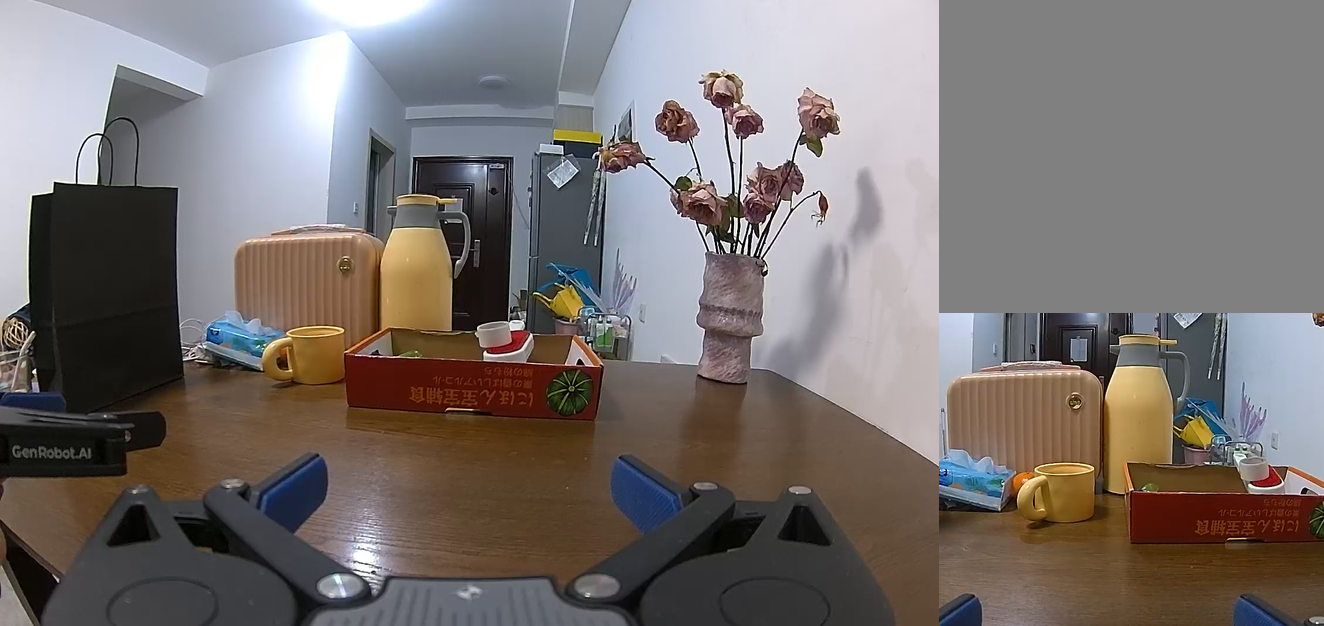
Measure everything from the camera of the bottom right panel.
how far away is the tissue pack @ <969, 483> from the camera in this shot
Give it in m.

0.620 m

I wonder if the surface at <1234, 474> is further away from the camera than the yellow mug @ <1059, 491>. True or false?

true

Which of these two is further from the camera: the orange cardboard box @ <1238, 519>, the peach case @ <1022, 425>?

the peach case

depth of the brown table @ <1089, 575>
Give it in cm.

42.3 cm

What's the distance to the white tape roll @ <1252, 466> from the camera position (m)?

0.557 m

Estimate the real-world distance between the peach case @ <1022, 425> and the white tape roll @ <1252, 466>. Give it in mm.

422 mm

